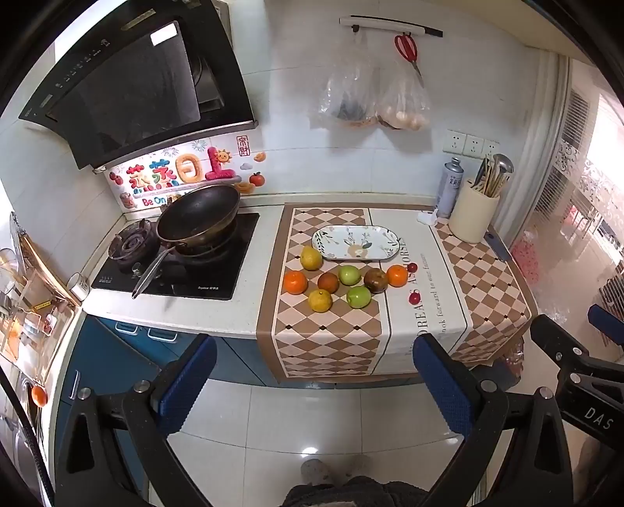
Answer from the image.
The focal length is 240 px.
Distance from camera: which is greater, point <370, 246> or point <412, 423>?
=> point <412, 423>
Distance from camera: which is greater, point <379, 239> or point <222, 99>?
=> point <379, 239>
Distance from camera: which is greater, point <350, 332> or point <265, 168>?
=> point <265, 168>
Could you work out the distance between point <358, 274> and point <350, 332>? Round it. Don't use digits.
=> sixteen centimetres
